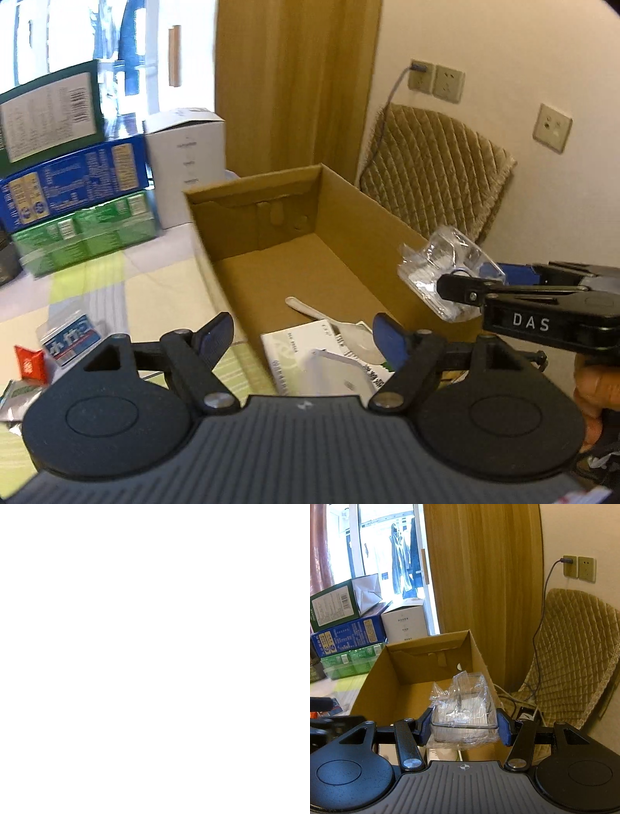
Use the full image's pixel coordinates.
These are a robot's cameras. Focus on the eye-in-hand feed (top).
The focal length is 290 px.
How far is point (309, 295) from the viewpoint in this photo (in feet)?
1.272

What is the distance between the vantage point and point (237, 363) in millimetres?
289

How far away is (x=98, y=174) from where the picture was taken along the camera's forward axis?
321 mm

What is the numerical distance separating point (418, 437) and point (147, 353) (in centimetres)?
8.2

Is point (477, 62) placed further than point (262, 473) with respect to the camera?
Yes

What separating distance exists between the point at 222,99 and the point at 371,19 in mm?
469

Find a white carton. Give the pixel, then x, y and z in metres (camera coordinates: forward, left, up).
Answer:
[190, 159], at (0.409, 0.179, 0.137)

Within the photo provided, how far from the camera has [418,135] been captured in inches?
25.30

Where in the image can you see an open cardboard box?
(391, 236)

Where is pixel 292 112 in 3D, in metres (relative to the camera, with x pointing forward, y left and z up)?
(0.650, 0.034, 0.329)

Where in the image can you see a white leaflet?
[286,349]

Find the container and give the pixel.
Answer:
(445, 267)

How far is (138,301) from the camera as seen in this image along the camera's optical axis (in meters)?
0.336

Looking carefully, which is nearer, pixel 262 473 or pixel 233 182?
pixel 262 473

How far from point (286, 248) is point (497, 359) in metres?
0.385

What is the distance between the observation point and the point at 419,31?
1.780ft

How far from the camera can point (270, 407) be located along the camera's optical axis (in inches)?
2.28

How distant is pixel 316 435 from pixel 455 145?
2.234 ft

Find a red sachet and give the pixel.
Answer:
(29,363)

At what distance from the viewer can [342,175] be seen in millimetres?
882

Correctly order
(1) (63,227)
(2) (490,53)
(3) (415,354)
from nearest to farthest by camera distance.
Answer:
(3) (415,354) < (1) (63,227) < (2) (490,53)

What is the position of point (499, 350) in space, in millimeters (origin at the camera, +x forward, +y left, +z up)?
(75, -64, -34)

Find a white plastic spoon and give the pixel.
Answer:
[306,308]
